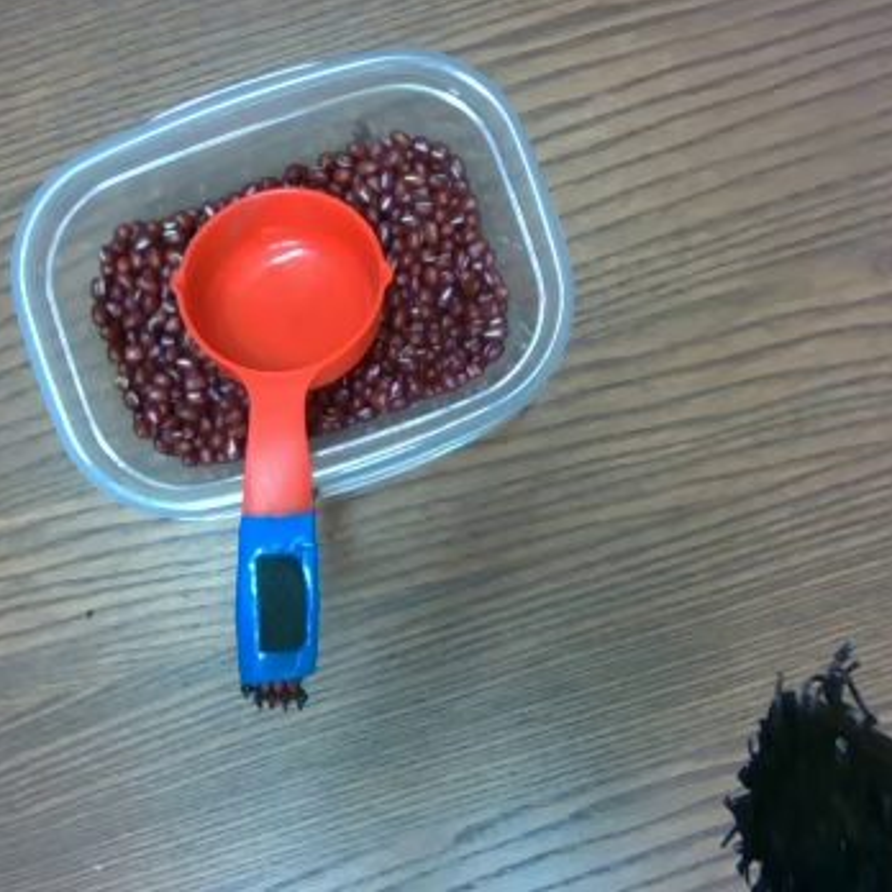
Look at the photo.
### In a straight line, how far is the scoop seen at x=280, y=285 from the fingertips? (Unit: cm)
20.0 cm

